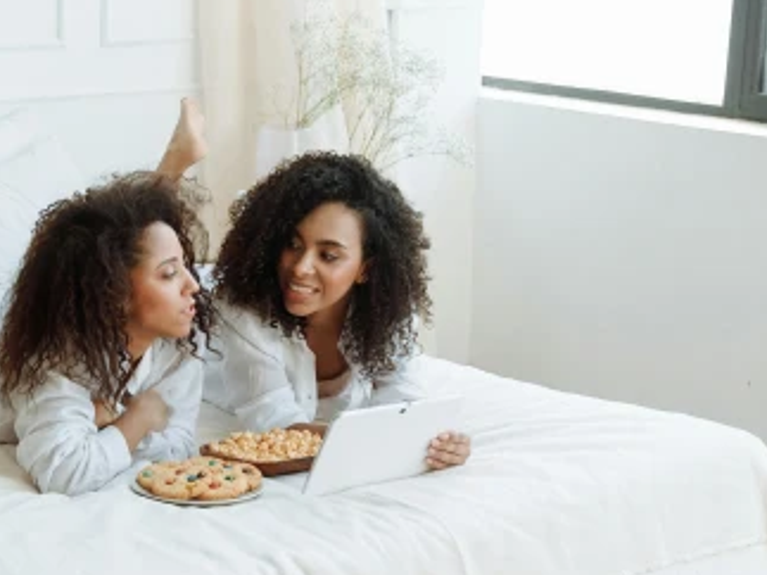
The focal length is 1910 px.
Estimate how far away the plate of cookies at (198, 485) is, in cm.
272.9
